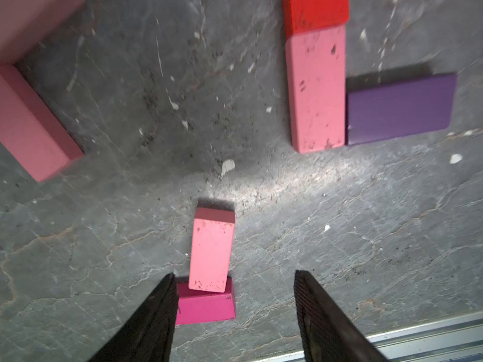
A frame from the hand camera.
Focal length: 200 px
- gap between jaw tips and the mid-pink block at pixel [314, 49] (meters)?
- 0.12 m
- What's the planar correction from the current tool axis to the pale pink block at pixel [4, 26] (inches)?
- Left: 5 in and up: 4 in
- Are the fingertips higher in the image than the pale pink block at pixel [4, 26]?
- No
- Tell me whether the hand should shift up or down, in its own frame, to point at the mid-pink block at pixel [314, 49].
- Up
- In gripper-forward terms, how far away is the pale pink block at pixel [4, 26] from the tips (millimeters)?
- 62 mm
